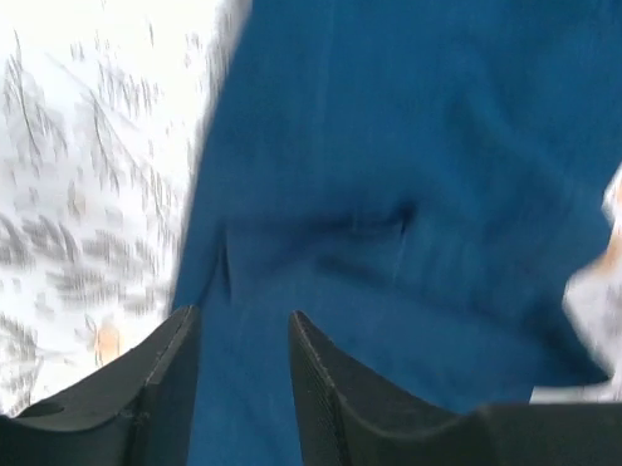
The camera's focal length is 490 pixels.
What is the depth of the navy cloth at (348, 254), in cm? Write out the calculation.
Real size ≈ 22.1 cm
Edge pixels: (184, 254), (600, 254)
Size in the image = 600 - 184 = 416 px
Depth = focal length · real size / size in the image = 490 · 22.1 / 416 = 26.0 cm
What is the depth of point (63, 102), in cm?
21.5
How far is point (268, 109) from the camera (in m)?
0.224
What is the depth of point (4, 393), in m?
0.237
